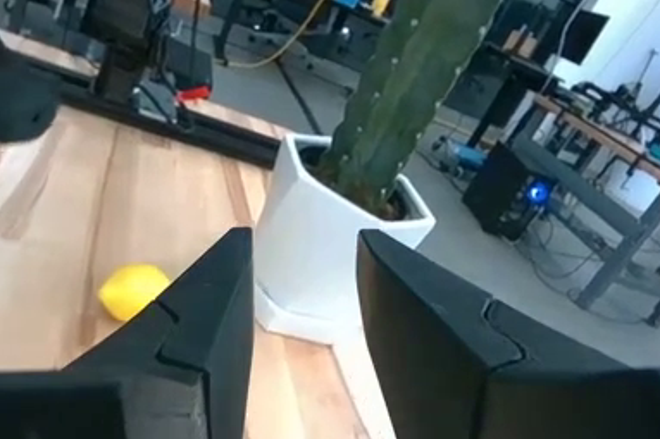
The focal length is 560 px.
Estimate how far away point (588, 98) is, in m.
3.664
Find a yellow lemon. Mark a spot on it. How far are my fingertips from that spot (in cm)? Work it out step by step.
Where the fingertips would meet: pixel (320, 252), depth: about 10.9 cm
Yellow lemon: pixel (136, 284), depth: about 39.2 cm
Forward = object depth - fingertip depth = 39.2 - 10.9 = 28.3 cm
Right of the fingertips: about -10.1 cm
Down from the fingertips: about 7.1 cm
Total distance = sqrt(forward^2 + right^2 + down^2) = sqrt(28.3^2 + (-10.1)^2 + 7.1^2) = 30.9 cm
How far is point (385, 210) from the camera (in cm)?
48.2
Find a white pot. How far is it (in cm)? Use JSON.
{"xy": [312, 221], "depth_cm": 43.8}
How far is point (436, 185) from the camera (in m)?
3.896
